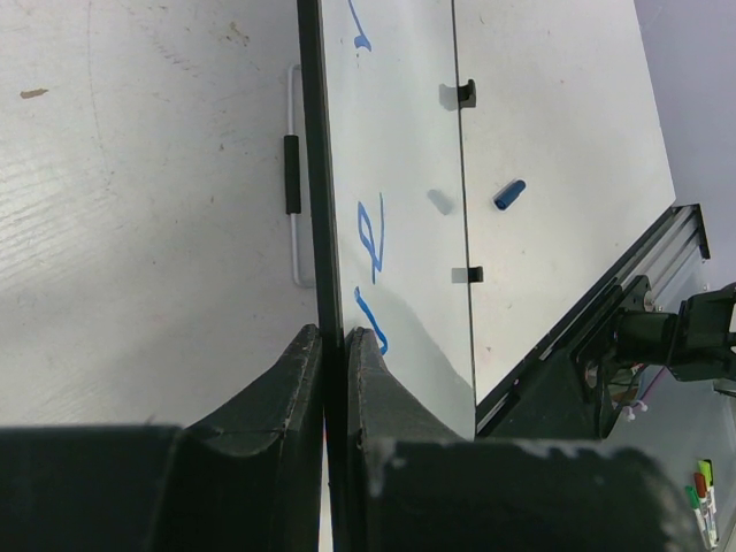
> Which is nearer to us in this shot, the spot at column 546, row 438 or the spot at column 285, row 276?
The spot at column 285, row 276
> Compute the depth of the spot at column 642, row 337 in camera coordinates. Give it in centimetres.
57.0 cm
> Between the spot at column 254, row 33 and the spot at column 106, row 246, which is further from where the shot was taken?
The spot at column 254, row 33
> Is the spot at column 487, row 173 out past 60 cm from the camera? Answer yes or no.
No
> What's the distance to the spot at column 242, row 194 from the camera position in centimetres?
31.5 cm
